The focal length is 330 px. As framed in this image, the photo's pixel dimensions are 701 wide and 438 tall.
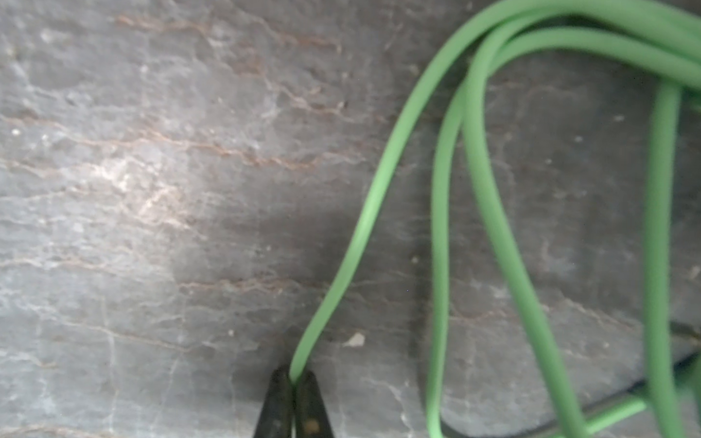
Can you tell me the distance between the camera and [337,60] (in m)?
0.068

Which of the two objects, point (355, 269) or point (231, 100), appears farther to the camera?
point (355, 269)

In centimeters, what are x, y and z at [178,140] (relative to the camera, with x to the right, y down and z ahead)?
(-3.8, -1.6, 6.7)

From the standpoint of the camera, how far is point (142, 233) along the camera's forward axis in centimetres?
7.3

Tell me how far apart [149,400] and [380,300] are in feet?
0.236

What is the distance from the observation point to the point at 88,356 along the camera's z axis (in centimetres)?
8.1

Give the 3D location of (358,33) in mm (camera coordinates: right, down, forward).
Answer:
(1, -36, 67)

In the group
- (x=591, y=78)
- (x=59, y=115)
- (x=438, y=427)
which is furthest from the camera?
(x=438, y=427)

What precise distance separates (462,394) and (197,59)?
11.3 cm

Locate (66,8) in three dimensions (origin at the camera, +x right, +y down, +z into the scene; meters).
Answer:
(-0.056, -0.039, 0.054)

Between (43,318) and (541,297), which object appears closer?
(43,318)

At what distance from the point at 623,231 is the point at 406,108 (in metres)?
0.067

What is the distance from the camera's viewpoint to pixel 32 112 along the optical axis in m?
0.059

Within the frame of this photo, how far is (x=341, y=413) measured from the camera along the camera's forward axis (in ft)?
0.254

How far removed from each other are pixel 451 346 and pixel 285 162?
0.227ft

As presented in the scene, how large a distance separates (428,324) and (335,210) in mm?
42

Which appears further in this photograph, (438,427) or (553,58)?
(438,427)

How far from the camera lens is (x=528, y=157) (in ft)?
0.278

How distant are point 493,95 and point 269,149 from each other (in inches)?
2.02

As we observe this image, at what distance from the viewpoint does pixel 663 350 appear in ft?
0.348

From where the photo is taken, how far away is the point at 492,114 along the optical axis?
0.079 metres

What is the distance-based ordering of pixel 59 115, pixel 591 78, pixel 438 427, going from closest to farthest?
1. pixel 59 115
2. pixel 591 78
3. pixel 438 427

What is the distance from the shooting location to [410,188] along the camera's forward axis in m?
0.082
